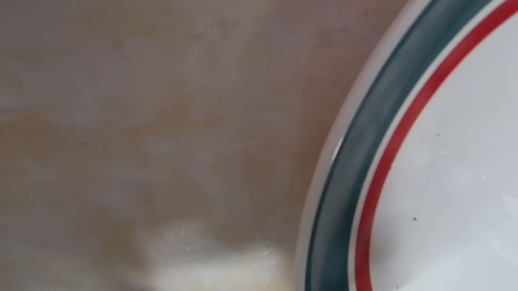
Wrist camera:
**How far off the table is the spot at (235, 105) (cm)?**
0.0 centimeters

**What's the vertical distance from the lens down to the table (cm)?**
7.8 centimeters

